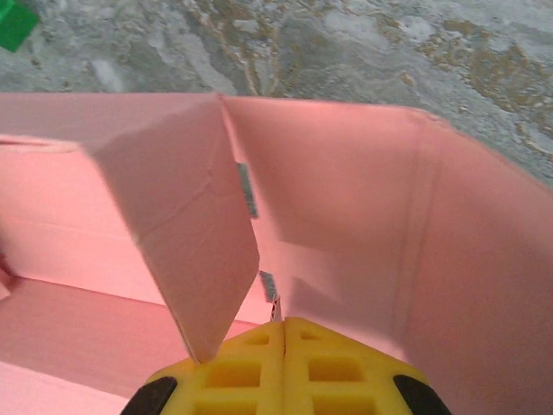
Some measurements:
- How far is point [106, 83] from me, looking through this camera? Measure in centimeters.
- 22.8 centimeters
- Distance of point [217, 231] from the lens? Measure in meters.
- 0.079 meters
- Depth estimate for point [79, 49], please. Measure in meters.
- 0.237 meters
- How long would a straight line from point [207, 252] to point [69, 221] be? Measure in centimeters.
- 9.3 centimeters
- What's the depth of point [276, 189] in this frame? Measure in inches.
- 3.5 inches
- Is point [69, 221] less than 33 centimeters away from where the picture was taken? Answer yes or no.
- yes
